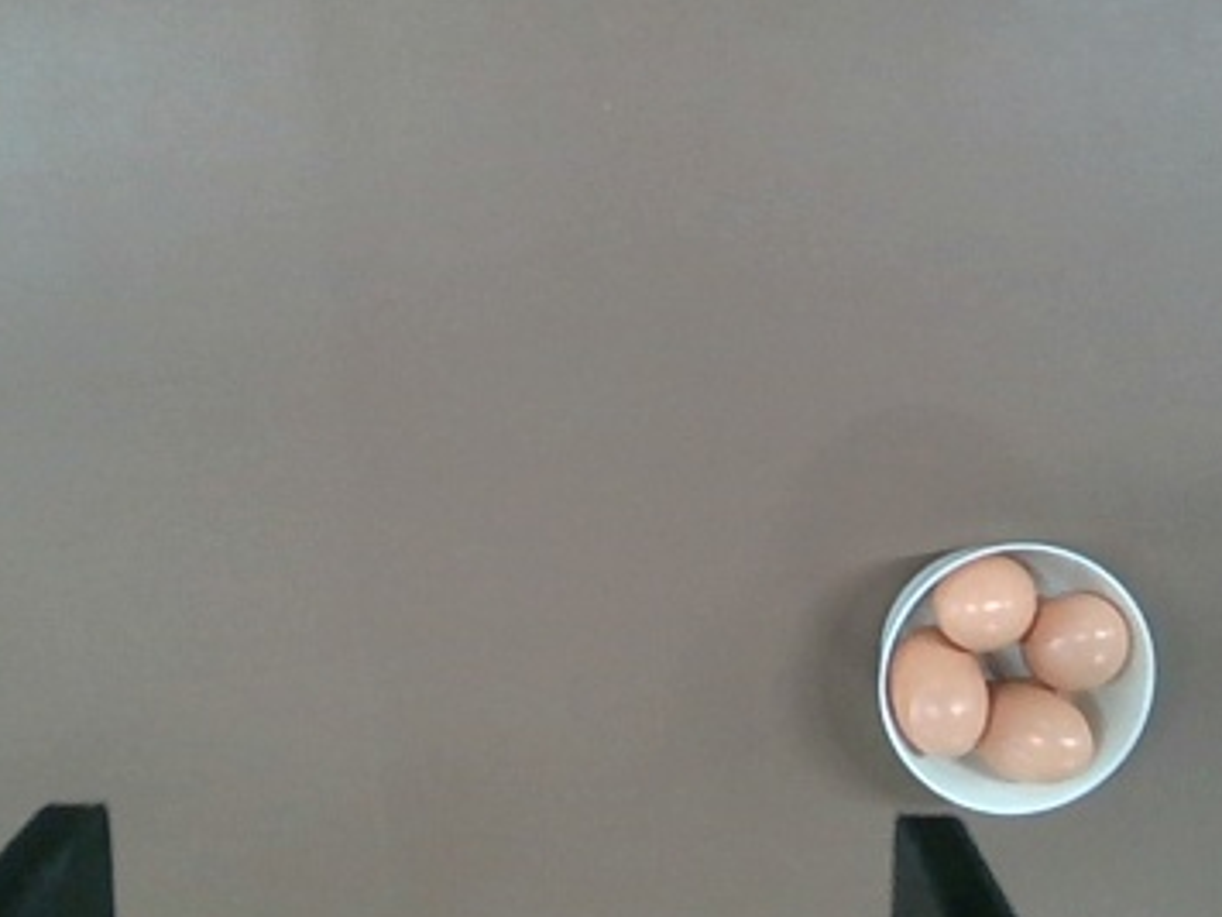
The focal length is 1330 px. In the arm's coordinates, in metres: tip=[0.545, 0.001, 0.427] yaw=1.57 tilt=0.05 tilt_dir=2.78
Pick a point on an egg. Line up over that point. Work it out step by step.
Egg: at (942, 695)
Spot straight below the gripper: (552, 427)
Error right in the image ≈ 0.163 m
Error up in the image ≈ -0.112 m
Image right, in the arm's axes = (cos(yaw), sin(yaw)) = (cos(1.57), sin(1.57)) = (0.001, 1.000)
Image up, in the arm's axes = (-sin(yaw), cos(yaw)) = (-1.000, 0.001)
Move = error right × image right + error up × image up = 0.163 × (0.001, 1.000) + (-0.112) × (-1.000, 0.001) = (0.112, 0.163) m
Goal = tip + move = (0.545, 0.001) + (0.112, 0.163) = (0.657, 0.164) m
Distance to move = √(0.112² + 0.163²) = 0.198 m
Already lined up (within 0.02 m)? 0.198 ≥ 0.02, so no
